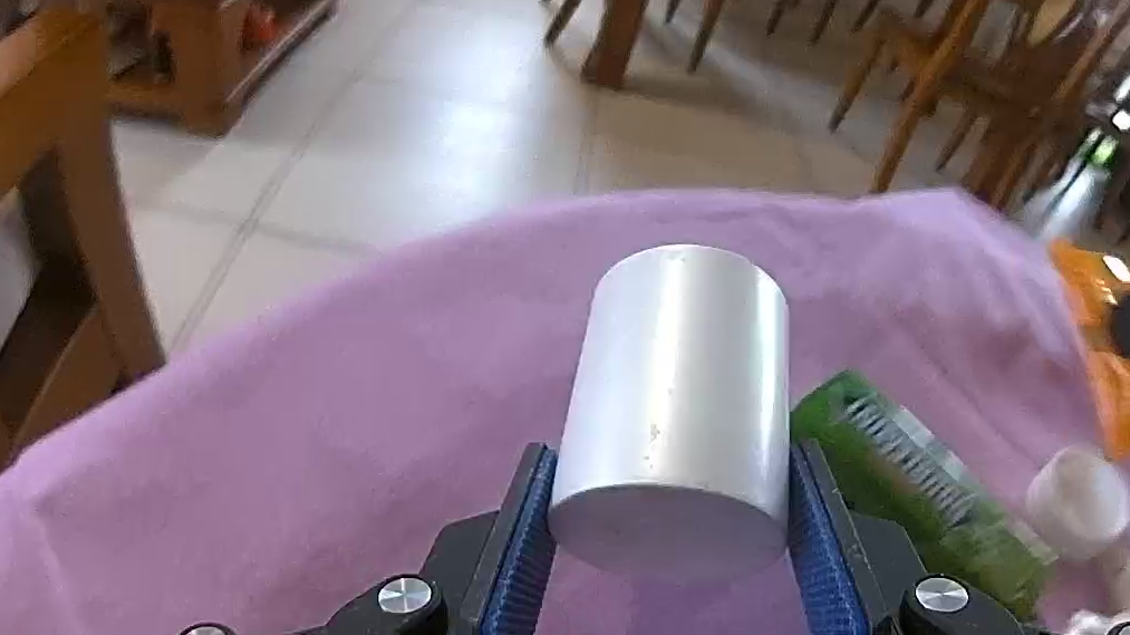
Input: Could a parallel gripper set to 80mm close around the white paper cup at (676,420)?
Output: Yes.
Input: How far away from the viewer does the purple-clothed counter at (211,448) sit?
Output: The picture puts the purple-clothed counter at (211,448) at a depth of 138mm.
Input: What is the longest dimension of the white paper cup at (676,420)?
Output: The true length of the white paper cup at (676,420), not its pixel size, is 62mm.
